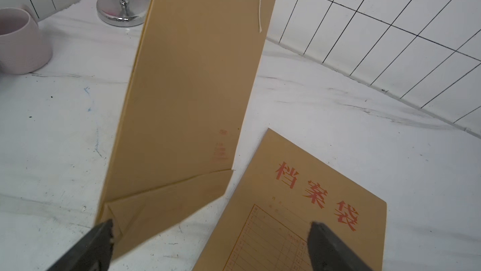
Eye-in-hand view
Calculate the tool-frame translation, excluding approach, that aligns the gripper with the brown kraft-paper file bag at (x=203, y=38).
Answer:
Left: 7 millimeters and up: 57 millimeters.
What is the distance between the camera and the brown kraft-paper file bag at (x=203, y=38)?
Answer:
158 millimeters.
